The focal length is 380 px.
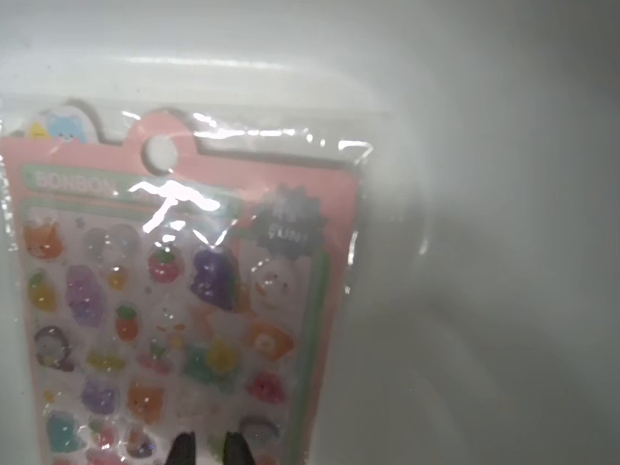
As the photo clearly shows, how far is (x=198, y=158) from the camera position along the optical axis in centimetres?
7.8

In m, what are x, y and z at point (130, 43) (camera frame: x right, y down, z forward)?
(-0.036, -0.036, 0.070)

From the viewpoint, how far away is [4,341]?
0.094 meters

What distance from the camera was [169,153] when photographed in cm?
7.7

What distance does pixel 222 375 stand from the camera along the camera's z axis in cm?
10.6

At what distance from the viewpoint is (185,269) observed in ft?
0.296

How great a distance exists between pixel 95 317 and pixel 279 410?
0.059 metres

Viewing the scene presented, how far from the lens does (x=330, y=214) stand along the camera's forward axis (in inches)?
3.32

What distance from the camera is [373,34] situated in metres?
0.071

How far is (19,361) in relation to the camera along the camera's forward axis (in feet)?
0.320

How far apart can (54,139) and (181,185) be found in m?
0.030

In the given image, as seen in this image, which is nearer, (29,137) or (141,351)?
(29,137)

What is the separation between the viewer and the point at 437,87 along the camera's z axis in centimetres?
7.5

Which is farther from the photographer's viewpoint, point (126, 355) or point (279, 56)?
point (126, 355)

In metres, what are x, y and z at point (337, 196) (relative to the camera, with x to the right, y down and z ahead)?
(0.005, -0.007, 0.083)

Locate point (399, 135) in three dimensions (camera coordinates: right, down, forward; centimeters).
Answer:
(1.6, -1.7, 8.0)

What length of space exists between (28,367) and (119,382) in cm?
3.0

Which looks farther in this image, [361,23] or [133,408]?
[133,408]

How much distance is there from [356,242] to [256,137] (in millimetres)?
33
